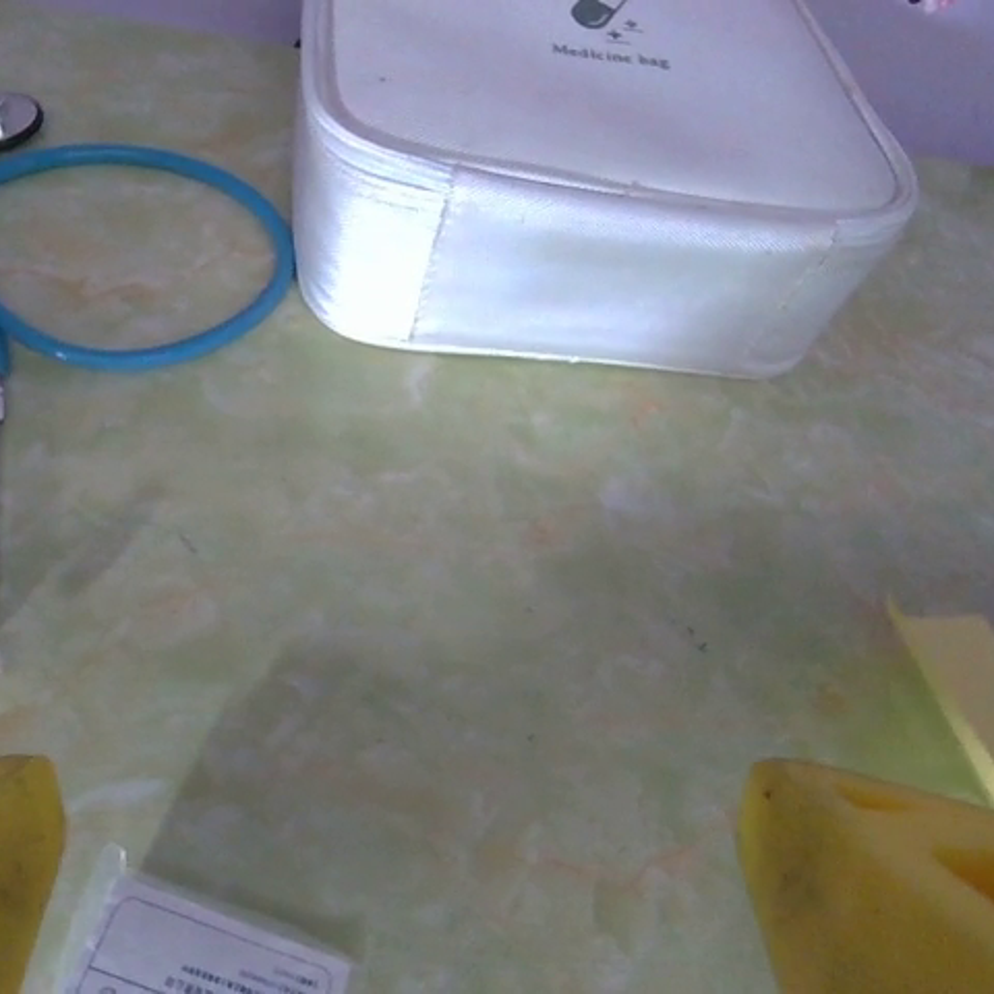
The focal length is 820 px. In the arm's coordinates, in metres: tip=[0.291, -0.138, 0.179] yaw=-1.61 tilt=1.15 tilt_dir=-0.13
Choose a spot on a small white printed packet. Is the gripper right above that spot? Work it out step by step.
Small white printed packet: at (214, 949)
Where the gripper would land: (285, 939)
Offset right in the picture ≈ -0.019 m
Offset up in the picture ≈ -0.005 m
Picture right, in the arm's axes = (cos(yaw), sin(yaw)) = (cos(-1.61), sin(-1.61)) = (-0.039, -0.999)
Picture up, in the arm's axes = (-sin(yaw), cos(yaw)) = (0.999, -0.039)
Move = offset right × picture right + offset up × picture up = -0.019 × (-0.039, -0.999) + (-0.005) × (0.999, -0.039) = (-0.004, 0.019) m
Target = tip + move = (0.291, -0.138) + (-0.004, 0.019) = (0.287, -0.119) m
Length of the move = √((-0.004)² + 0.019²) = 0.019 m
Lined up (within 0.02 m)? 0.019 < 0.02, so yes
